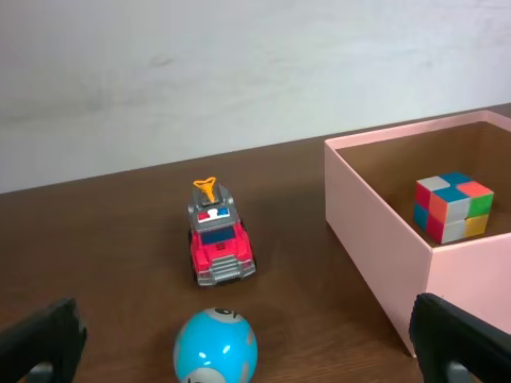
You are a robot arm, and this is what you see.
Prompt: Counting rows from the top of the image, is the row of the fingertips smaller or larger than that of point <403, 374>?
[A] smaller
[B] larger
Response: A

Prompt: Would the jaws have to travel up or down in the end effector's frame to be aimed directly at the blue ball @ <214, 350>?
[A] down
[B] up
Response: A

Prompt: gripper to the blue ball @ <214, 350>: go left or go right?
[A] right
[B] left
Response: B

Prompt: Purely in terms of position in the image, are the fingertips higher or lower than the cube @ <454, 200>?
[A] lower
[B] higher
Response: A

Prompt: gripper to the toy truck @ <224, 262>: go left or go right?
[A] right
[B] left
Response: B

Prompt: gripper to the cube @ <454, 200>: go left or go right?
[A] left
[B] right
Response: B

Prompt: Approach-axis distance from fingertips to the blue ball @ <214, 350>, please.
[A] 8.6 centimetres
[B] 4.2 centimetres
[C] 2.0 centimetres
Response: A

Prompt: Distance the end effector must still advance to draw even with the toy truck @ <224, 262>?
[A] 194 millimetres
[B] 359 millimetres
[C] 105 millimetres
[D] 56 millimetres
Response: A

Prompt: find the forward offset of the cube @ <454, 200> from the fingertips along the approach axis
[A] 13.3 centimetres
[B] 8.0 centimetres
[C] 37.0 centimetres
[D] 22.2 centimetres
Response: D

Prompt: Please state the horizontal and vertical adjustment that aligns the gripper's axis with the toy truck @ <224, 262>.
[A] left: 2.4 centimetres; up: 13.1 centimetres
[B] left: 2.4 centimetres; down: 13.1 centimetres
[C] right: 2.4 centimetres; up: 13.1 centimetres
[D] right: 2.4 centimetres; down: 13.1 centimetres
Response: B

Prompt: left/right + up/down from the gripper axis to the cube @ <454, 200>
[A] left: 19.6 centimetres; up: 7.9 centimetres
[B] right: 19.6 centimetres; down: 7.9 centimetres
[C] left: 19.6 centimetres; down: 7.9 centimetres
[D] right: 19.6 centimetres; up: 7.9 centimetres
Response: B

